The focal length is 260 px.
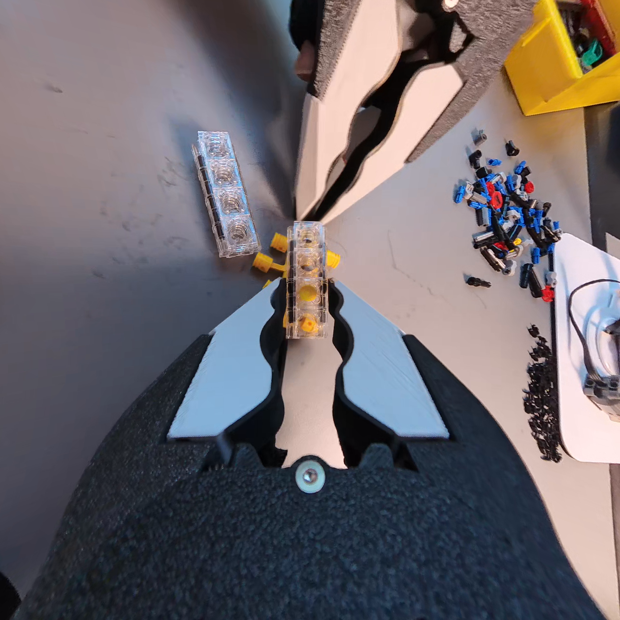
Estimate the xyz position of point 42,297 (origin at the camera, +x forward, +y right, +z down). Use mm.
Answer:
(121, -125, -6)

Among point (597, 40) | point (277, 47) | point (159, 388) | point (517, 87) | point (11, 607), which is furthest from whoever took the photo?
point (597, 40)

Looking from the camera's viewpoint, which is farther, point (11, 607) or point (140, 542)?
point (11, 607)

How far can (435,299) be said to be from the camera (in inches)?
8.18

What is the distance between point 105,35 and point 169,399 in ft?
0.685

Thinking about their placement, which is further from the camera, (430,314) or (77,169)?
(430,314)

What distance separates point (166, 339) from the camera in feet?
0.450

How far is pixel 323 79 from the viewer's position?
11.3 centimetres

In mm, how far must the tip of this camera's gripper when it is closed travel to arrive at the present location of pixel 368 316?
55

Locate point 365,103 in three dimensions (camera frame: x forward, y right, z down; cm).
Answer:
(16.0, 3.4, -12.7)

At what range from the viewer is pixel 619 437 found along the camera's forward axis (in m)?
0.263

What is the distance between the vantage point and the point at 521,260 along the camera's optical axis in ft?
0.831

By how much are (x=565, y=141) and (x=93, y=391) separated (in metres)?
0.515

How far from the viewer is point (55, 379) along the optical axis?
11.9 cm

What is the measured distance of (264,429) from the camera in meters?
0.071

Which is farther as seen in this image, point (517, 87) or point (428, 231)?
point (517, 87)

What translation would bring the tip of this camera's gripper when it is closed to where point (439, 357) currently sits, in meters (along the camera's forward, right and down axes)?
(0.048, 0.100, 0.051)

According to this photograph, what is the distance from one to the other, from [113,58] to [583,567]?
0.509 meters

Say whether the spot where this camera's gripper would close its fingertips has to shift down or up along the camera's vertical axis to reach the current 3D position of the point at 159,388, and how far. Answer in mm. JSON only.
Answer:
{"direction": "down", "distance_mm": 37}

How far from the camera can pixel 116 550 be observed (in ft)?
0.139

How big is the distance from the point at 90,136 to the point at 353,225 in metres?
0.160

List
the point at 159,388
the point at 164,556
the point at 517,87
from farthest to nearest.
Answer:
the point at 517,87, the point at 159,388, the point at 164,556

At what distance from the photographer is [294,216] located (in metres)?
0.170

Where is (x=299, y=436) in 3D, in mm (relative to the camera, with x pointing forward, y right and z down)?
(155, -6, 75)

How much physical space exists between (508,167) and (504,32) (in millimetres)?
192

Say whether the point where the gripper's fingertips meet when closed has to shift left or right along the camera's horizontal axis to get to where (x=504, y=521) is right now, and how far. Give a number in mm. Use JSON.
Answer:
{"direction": "right", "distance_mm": 37}

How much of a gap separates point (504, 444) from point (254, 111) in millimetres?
215
